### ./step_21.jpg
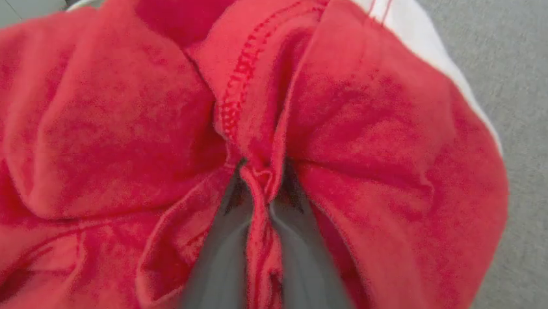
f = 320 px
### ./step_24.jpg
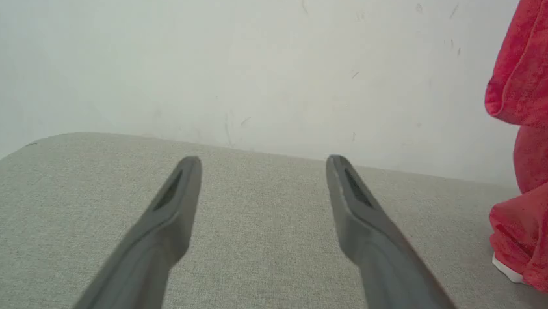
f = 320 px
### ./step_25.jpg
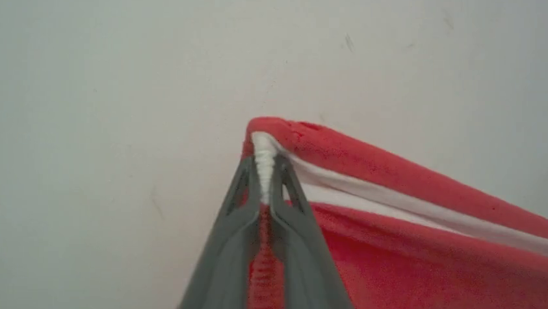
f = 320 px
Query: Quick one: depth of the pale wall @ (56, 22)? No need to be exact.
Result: 0.22 meters.
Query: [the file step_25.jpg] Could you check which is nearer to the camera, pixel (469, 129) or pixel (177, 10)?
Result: Pixel (177, 10).
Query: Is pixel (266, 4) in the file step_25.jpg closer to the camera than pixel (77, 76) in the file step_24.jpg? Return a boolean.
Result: True
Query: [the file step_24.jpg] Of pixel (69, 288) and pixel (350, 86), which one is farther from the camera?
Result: Pixel (350, 86).
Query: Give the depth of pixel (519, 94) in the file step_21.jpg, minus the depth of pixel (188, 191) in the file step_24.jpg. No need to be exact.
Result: 0.08 meters.
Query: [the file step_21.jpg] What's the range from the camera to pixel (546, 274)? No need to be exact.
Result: 0.13 meters.
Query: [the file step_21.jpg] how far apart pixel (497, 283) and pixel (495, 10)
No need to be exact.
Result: 0.17 meters.
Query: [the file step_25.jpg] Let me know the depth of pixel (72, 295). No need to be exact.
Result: 0.30 meters.
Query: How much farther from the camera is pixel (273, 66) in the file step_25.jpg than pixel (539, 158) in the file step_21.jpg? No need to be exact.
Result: 0.11 meters.
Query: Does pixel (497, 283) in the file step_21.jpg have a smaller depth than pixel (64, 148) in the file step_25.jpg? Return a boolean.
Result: True
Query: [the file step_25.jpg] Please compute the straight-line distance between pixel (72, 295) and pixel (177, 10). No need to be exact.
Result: 0.26 meters.
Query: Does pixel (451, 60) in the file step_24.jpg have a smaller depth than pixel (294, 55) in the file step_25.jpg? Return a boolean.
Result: False
